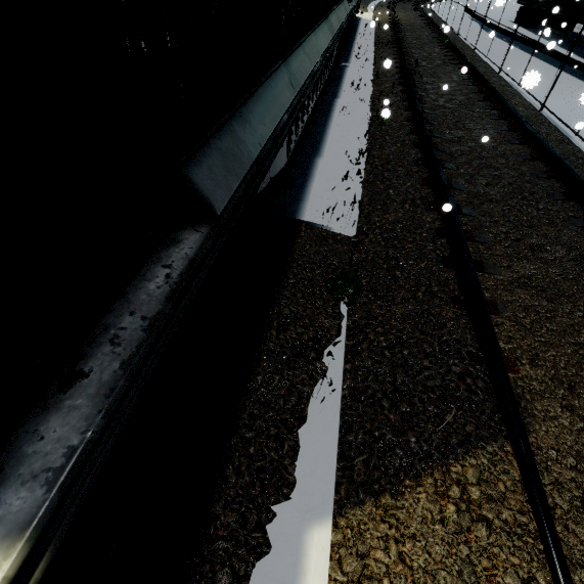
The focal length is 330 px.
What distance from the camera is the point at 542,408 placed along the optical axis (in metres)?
2.47

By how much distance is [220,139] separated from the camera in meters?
1.84

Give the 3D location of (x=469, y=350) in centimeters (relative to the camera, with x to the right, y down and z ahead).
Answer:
(157, 52, 285)

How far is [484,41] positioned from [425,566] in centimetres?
2274

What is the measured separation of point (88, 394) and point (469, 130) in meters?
8.20

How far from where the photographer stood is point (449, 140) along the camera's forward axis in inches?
253

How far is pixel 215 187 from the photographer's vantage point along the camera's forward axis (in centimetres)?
167

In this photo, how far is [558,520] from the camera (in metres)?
1.94

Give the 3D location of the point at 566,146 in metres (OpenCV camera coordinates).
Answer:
(5.50, -2.90, 6.55)

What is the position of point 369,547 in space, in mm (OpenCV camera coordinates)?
(464, 1525, 1899)

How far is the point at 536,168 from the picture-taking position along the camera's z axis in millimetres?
5628

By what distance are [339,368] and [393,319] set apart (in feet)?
2.49

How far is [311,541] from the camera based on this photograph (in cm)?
199

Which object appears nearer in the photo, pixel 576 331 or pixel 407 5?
pixel 576 331

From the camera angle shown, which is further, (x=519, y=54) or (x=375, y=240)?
(x=519, y=54)

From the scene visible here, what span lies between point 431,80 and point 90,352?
11.8m

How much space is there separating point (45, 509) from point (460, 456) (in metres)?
2.33

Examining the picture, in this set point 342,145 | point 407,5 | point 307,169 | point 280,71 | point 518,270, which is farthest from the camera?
point 407,5

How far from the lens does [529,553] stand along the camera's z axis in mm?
1812

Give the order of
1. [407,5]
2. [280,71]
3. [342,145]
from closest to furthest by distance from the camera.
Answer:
[280,71] → [342,145] → [407,5]

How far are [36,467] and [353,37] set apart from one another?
18.2 metres

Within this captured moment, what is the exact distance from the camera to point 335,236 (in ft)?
13.8
